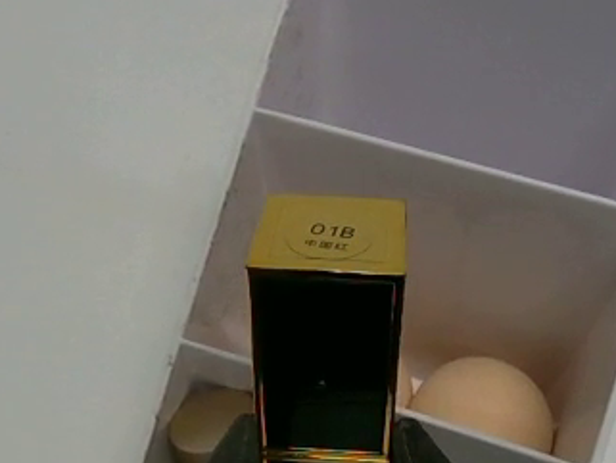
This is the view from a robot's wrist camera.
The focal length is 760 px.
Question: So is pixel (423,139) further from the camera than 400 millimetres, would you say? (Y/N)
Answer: N

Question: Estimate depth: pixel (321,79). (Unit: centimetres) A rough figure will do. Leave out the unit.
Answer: 21

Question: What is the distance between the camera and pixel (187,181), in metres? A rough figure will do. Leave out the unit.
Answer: 0.31

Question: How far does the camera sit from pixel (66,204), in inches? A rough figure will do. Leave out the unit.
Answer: 12

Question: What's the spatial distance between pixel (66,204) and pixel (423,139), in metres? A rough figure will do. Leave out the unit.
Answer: 0.15

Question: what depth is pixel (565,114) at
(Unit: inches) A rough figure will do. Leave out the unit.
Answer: 8

